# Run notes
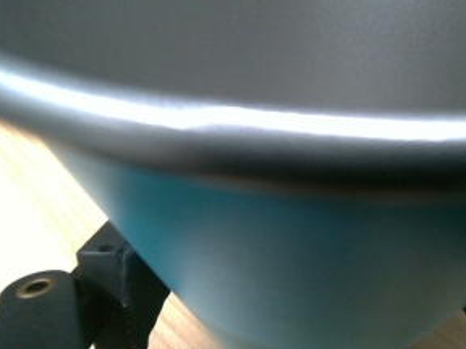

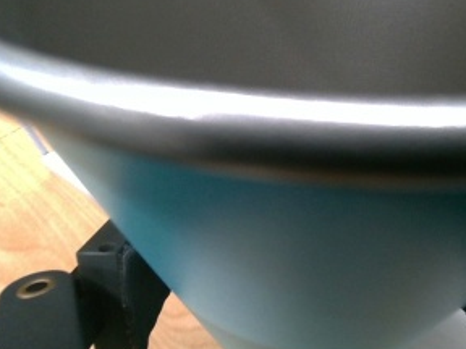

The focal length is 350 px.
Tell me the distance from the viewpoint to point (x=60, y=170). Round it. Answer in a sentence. In this image, the depth of point (x=60, y=170) is roughly 0.24 m.
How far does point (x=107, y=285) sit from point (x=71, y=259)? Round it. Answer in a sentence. The direct distance between point (x=71, y=259) and point (x=107, y=285) works out to 0.15 m.
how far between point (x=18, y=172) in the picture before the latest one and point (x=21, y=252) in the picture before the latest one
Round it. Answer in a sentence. Going straight from point (x=18, y=172) in the picture before the latest one to point (x=21, y=252) in the picture before the latest one covers 0.05 m.
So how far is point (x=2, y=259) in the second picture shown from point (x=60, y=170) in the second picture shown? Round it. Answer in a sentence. Point (x=2, y=259) in the second picture shown and point (x=60, y=170) in the second picture shown sit about 0.06 m from each other.
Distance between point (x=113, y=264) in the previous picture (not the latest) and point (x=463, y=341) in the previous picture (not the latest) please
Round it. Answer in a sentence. The estimated distance from point (x=463, y=341) in the previous picture (not the latest) to point (x=113, y=264) in the previous picture (not the latest) is 0.12 m.
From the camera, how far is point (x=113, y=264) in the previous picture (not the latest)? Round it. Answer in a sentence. The distance from the camera to point (x=113, y=264) in the previous picture (not the latest) is 0.07 m.
